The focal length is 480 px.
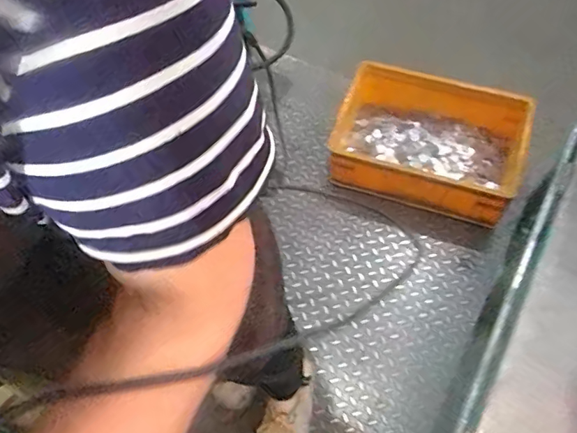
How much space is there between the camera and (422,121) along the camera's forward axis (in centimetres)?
135.7

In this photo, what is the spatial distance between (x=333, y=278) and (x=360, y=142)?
1.353 ft

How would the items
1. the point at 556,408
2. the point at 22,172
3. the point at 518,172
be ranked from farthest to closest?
1. the point at 518,172
2. the point at 556,408
3. the point at 22,172

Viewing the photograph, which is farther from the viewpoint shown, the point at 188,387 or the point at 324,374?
the point at 324,374

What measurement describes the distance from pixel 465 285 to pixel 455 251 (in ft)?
0.304

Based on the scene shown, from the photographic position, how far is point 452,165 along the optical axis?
4.212 ft

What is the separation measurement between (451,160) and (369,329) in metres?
0.512

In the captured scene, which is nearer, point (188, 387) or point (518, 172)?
point (188, 387)

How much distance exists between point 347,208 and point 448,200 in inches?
10.66

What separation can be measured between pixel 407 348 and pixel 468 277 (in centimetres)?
24.7

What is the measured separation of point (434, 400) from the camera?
3.536 feet

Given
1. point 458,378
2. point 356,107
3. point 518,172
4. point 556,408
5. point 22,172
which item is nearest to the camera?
point 22,172

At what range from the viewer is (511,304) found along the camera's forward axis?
859 mm

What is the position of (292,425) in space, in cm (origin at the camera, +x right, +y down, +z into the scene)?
(1.1, 46.1, 105.8)

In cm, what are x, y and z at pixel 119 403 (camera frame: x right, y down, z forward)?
(-8.1, 9.0, 23.8)

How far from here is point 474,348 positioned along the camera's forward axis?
3.699 ft

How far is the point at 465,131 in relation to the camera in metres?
1.371

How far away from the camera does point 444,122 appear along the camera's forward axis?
53.13 inches

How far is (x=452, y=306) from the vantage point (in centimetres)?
119.1

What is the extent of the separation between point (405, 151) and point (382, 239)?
0.871 feet

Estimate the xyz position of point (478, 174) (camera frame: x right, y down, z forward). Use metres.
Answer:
(0.541, -0.120, 1.323)

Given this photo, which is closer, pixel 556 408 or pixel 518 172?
pixel 556 408

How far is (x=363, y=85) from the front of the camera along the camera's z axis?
1.406m
